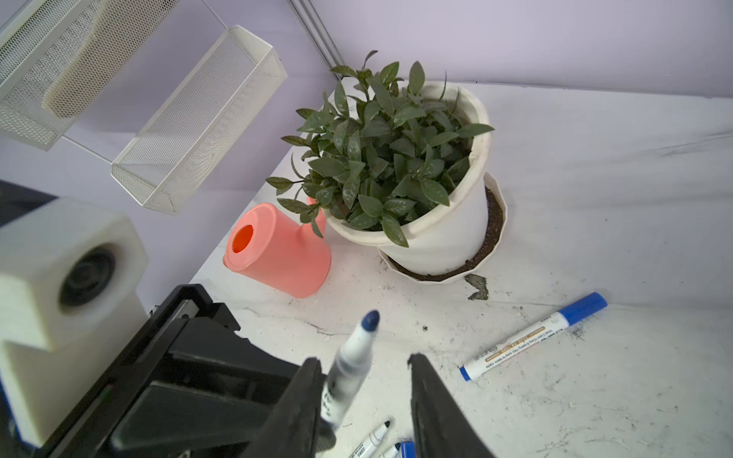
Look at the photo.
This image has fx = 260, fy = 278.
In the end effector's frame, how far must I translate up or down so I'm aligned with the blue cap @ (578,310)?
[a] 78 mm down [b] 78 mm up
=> [a] 78 mm down
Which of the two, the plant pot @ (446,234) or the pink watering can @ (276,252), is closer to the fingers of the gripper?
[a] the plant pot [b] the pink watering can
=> [a] the plant pot
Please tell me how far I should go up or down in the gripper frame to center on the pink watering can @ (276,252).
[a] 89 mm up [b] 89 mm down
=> [b] 89 mm down
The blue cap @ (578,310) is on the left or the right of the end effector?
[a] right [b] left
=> [a] right
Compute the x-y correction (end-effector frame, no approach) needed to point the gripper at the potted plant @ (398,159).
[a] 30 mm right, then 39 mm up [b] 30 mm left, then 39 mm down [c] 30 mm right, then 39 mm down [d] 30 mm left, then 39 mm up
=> [a] 30 mm right, then 39 mm up
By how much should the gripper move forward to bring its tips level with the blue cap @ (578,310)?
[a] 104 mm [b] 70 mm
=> [a] 104 mm
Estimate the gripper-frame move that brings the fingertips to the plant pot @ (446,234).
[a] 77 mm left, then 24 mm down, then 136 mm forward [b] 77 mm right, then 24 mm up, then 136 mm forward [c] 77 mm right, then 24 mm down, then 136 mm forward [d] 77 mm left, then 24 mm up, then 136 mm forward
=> [c] 77 mm right, then 24 mm down, then 136 mm forward
